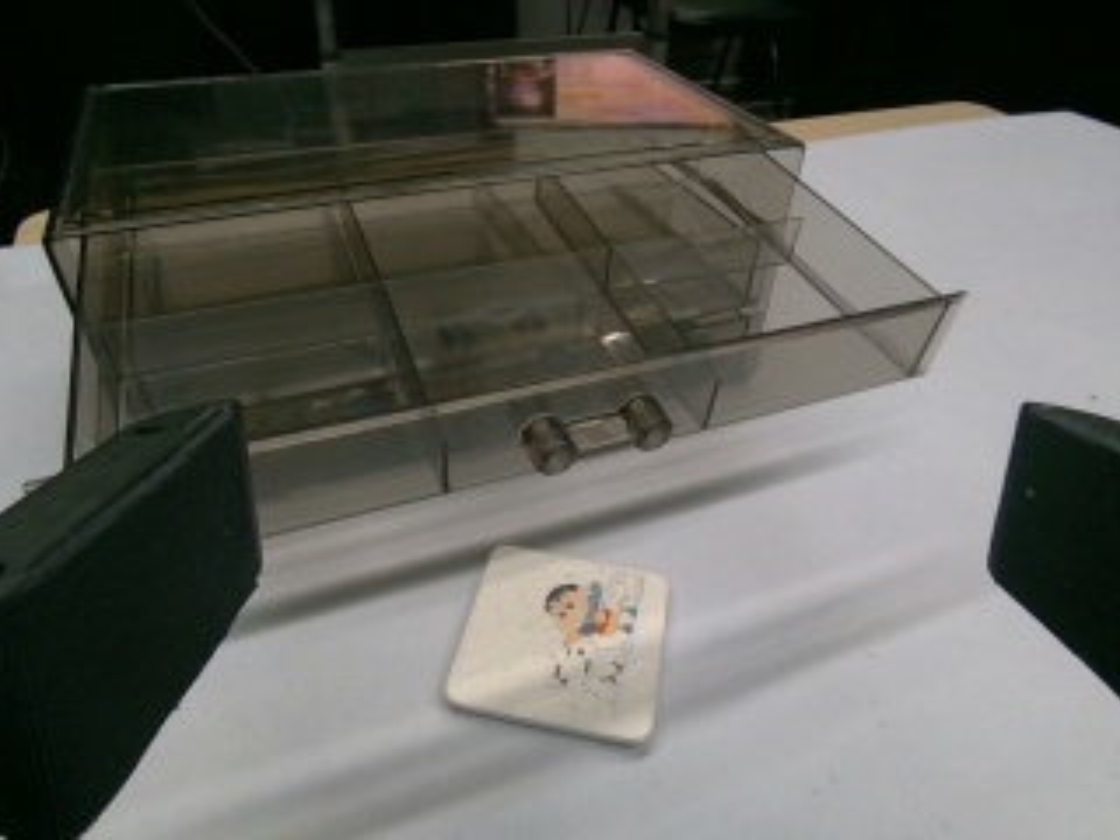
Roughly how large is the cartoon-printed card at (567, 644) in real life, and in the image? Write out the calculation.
Physical size ≈ 5.8 cm
Edges: (466, 626), (659, 662)
Size in the image = √((659 − 466)² + (662 − 626)²) = 196 px
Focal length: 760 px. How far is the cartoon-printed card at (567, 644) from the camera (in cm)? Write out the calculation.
Distance = focal length × physical size / size in the image = 760 × 5.8 / 196 = 22.5 cm
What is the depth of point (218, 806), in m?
0.19
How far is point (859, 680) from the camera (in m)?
0.22
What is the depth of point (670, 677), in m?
0.22
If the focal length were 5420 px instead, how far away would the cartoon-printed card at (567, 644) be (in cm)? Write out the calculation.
Distance = focal length × physical size / size in the image = 5420 × 5.8 / 196 = 160.4 cm
